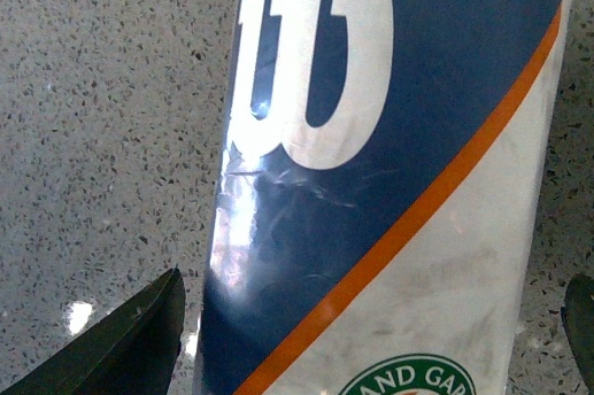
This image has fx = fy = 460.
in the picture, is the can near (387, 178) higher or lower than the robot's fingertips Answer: Higher
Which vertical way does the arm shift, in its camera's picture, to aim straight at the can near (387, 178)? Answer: Up
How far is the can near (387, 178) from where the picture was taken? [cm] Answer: Roughly 7.1 cm
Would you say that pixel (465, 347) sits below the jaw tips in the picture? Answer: Yes
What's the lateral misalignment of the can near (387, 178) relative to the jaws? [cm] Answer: Right: 0.1 cm
